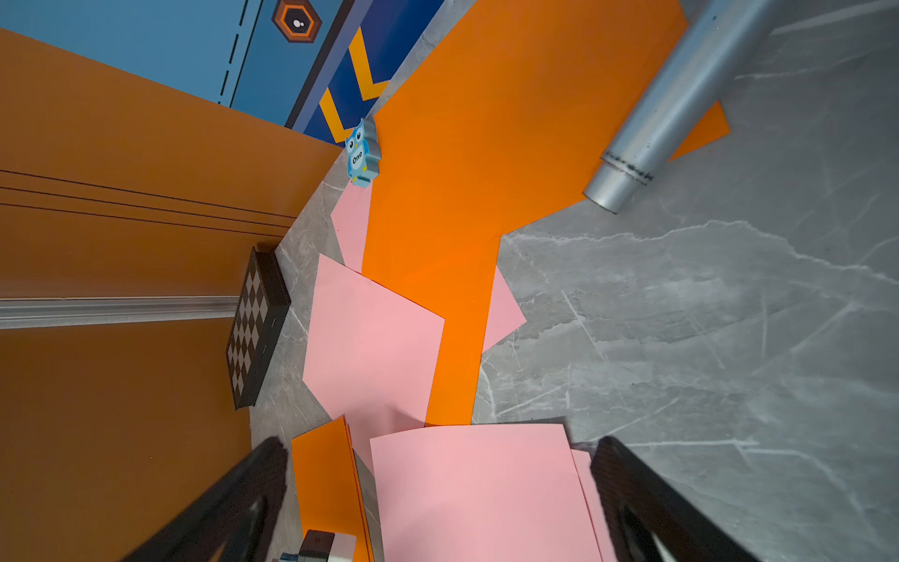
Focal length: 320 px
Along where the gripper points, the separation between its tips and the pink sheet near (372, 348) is twenty-five centimetres.
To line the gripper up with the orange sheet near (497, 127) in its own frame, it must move seven centimetres up.
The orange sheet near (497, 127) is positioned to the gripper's right.
